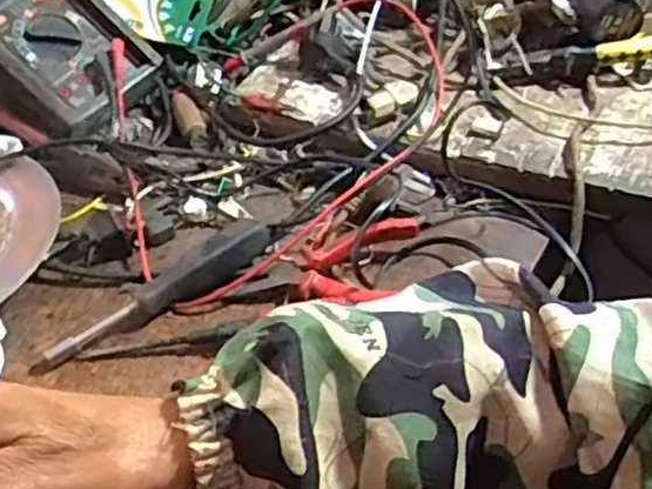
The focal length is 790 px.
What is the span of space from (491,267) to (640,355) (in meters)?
0.086

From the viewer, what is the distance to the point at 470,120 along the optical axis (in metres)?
0.620

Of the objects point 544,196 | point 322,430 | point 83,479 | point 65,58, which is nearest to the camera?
point 83,479

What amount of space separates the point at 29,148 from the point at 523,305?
16.35 inches

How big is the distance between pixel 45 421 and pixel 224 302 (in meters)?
0.248

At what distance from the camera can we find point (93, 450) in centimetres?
27.9

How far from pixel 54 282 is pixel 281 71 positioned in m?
0.285

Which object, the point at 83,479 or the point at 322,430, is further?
the point at 322,430

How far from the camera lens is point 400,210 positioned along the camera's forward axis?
600 millimetres

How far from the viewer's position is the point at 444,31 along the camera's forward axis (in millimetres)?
757

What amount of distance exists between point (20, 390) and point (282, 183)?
35.9 centimetres

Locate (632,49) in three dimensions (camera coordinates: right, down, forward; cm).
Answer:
(24.5, -15.5, 64.4)

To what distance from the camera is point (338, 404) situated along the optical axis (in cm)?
31.3

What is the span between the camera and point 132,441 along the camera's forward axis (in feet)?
0.933

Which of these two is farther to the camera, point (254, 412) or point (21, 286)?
point (21, 286)

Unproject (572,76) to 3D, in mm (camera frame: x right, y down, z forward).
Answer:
(202, -136, 659)

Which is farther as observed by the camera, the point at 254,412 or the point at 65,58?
the point at 65,58

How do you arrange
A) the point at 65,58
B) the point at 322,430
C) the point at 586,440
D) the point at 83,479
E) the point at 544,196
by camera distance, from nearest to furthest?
the point at 83,479 → the point at 322,430 → the point at 586,440 → the point at 544,196 → the point at 65,58

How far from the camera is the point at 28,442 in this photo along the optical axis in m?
0.276

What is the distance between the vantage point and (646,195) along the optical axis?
55.3 cm

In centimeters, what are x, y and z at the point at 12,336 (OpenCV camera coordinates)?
(-20.0, 5.9, 50.6)

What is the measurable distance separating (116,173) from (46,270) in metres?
0.101

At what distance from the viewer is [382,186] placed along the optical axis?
582 millimetres
